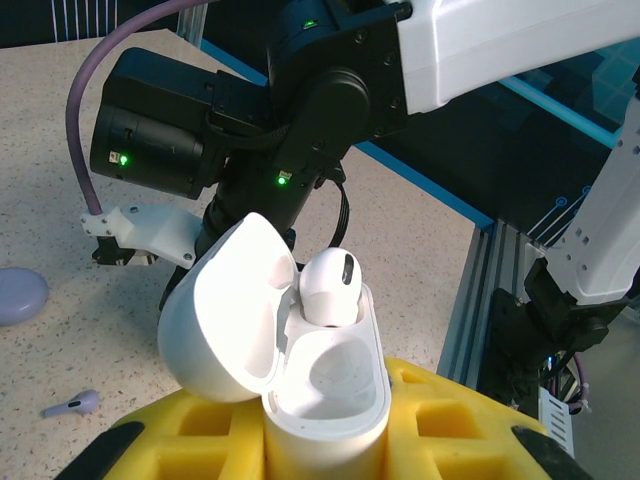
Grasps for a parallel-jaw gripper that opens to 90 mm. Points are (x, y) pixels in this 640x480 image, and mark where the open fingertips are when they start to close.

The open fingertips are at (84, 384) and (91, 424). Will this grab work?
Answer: Yes

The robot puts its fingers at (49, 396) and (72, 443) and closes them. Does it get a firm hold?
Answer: No

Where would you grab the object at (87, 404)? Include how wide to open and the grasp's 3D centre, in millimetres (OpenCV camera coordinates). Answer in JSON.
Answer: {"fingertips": [[57, 372], [107, 440]], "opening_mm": 65, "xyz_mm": [-172, 120, 279]}

